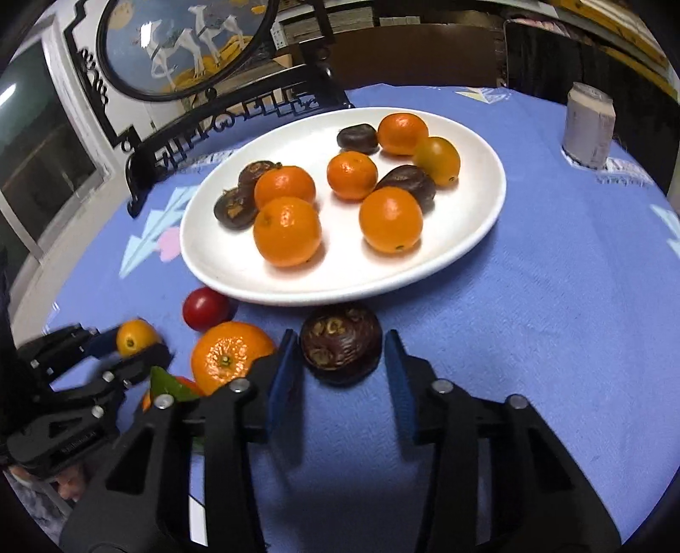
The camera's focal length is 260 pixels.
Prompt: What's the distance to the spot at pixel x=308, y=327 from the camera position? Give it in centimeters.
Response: Close to 11.8 cm.

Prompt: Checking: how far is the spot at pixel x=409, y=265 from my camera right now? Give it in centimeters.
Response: Estimated at 14.1 cm.

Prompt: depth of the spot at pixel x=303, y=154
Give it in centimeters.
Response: Maybe 26.2 cm.

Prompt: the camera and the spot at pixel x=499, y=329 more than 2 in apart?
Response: Yes

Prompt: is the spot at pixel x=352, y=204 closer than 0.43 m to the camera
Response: Yes

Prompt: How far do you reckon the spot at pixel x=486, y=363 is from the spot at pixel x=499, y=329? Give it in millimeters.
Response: About 20 mm apart.

